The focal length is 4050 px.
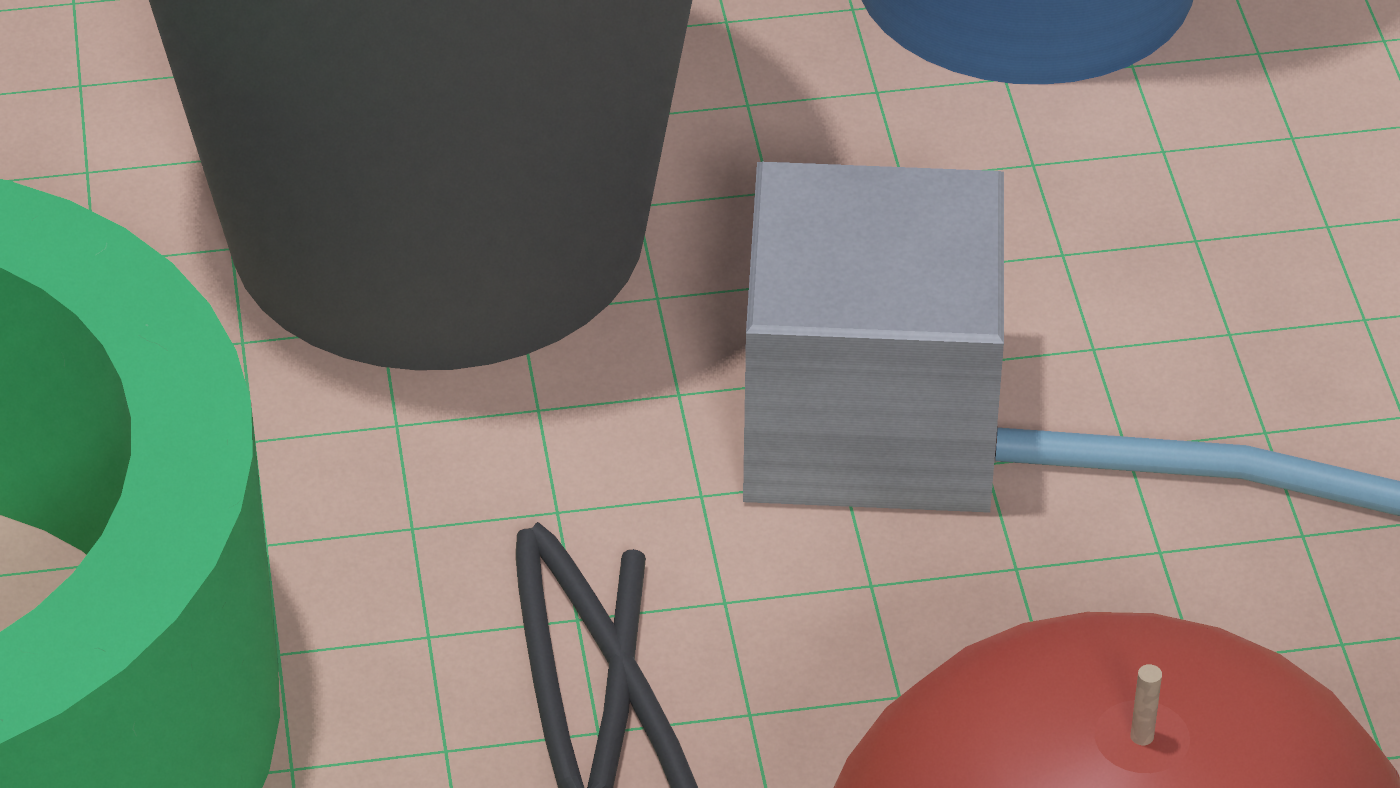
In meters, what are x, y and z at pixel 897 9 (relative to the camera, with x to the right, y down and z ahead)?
(0.030, -0.058, 0.608)

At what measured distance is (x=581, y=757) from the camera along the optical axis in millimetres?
514

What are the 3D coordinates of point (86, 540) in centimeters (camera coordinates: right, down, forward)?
(-8.1, 1.9, 53.6)

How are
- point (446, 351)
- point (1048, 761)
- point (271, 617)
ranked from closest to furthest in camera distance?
1. point (1048, 761)
2. point (271, 617)
3. point (446, 351)

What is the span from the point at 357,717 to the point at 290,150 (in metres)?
0.075

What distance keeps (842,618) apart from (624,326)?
2.45 inches

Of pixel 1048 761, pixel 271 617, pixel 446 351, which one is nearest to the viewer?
pixel 1048 761

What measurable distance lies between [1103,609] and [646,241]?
0.306 ft

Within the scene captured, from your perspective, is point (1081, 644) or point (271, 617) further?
point (271, 617)

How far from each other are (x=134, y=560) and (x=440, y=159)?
3.17 inches

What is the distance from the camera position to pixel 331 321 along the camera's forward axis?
1.835 feet

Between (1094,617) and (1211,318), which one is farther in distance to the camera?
(1211,318)

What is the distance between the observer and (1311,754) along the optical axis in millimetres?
435

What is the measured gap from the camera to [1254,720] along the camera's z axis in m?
0.435

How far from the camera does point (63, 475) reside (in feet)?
1.738

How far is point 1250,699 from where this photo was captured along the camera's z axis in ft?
1.437

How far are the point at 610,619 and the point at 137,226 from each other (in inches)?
4.11

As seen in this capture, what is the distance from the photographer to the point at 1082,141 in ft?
1.963

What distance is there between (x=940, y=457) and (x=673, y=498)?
37 mm

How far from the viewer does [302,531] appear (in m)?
0.542

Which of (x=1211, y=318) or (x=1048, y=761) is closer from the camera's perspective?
(x=1048, y=761)

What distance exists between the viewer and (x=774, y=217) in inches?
21.14

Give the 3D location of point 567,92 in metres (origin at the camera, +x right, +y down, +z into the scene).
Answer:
(-0.017, -0.039, 0.525)
